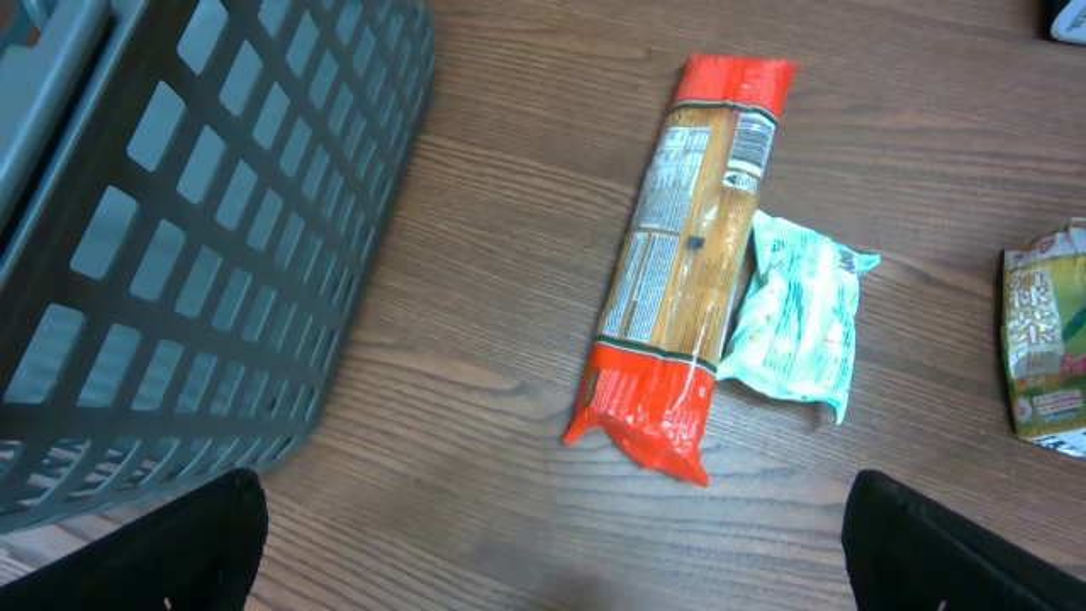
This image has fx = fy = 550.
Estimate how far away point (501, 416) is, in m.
0.364
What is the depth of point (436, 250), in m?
0.400
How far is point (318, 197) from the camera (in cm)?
27.6
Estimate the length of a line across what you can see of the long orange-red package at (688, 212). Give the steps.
Actual size ≈ 28.3 cm
Edge pixels: (636, 458), (722, 56)
Apparent size = √((722 − 636)² + (458 − 56)²) = 411 px
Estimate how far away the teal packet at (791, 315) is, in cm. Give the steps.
Actual size ≈ 6.6 cm
Edge pixels: (744, 304), (854, 330)
Apparent size = √((854 − 744)² + (330 − 304)²) = 113 px
Depth = focal length × actual size / apparent size = 550 × 6.6 / 113 = 32.1 cm
